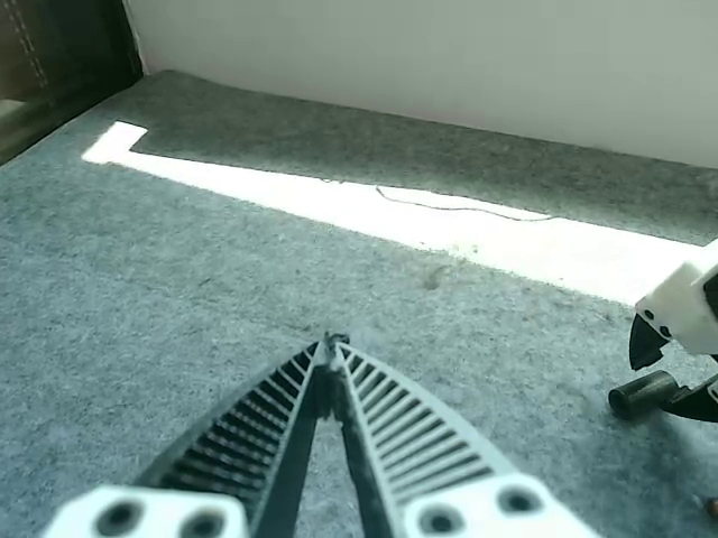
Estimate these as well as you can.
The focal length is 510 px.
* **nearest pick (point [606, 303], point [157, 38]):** point [606, 303]
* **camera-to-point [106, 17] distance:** 560 millimeters
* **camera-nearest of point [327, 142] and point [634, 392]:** point [634, 392]
